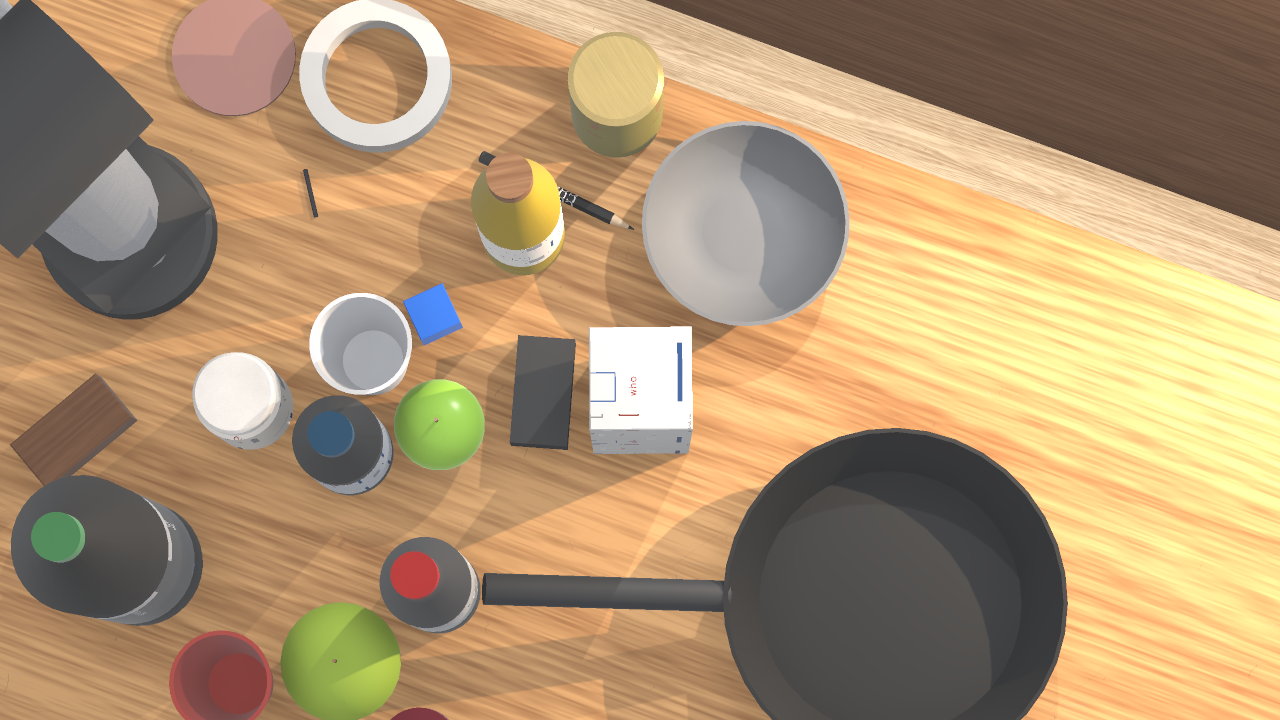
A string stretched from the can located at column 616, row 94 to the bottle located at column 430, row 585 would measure 0.38 meters.
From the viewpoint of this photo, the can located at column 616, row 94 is 2.03 meters away.
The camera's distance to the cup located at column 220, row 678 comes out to 2.10 meters.
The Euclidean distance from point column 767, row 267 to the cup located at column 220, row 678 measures 0.49 meters.
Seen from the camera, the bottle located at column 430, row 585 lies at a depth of 1.88 meters.
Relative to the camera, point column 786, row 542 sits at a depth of 2.11 meters.
